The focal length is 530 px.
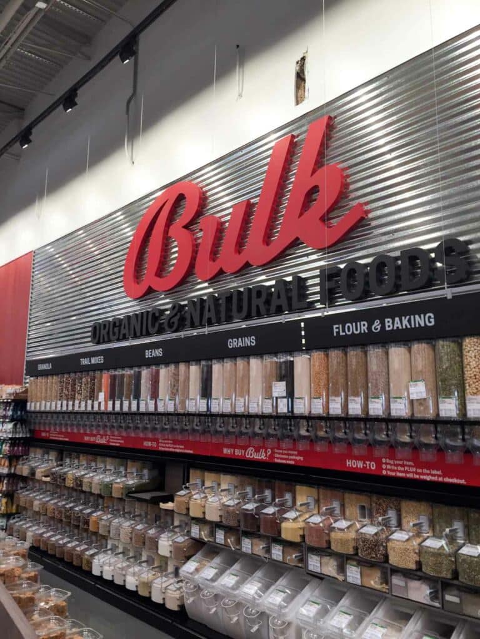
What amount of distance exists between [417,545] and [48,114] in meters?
6.44

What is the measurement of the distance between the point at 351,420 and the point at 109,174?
4.36 m

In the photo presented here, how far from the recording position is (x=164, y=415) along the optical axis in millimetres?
3730

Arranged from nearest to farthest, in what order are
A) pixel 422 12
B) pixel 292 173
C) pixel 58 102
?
pixel 422 12, pixel 292 173, pixel 58 102

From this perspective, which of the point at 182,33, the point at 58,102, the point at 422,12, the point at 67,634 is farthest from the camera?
the point at 58,102

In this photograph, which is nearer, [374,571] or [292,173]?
[374,571]

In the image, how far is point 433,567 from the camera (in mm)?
2162

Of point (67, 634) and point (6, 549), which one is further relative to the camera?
point (6, 549)

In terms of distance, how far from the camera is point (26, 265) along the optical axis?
7.23 m

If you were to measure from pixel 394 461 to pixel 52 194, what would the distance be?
19.7 feet

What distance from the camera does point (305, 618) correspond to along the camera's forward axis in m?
2.50

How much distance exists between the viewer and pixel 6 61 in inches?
220

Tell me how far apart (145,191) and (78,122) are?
2.21 meters

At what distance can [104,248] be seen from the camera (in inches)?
222

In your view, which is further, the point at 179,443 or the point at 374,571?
the point at 179,443

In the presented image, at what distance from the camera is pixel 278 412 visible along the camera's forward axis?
113 inches

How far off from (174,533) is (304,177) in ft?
8.41

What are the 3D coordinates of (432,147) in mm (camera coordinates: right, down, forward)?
(1075, -960, 2949)

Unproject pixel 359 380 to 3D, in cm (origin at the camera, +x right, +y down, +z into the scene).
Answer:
(58, 29, 256)

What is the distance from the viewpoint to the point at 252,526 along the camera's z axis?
2967 millimetres

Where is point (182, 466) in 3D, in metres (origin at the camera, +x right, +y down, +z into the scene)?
(-0.45, 1.15, 4.12)

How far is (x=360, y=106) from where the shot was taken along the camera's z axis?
3.37 metres

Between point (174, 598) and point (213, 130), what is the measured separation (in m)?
3.61
